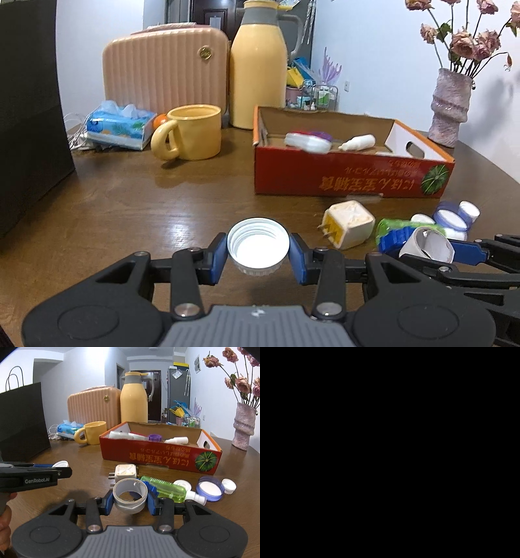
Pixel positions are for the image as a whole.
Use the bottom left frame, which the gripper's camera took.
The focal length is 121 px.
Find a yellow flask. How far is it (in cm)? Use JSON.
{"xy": [134, 398], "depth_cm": 49.4}
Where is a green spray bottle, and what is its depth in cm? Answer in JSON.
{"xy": [168, 490], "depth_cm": 19.8}
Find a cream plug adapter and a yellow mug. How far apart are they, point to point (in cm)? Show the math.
Cream plug adapter: pixel (125, 472), depth ≈ 23.7 cm
Yellow mug: pixel (95, 432), depth ≈ 43.7 cm
Gap across the image ≈ 18.5 cm
Depth gap = 43.7 - 23.7 = 20.0 cm
Total distance = √(gap across the image² + depth gap²) = √(18.5² + 20.0²) = 27.2 cm
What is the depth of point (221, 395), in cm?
88.1
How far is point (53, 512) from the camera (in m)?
0.07
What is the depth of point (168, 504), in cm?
8.5
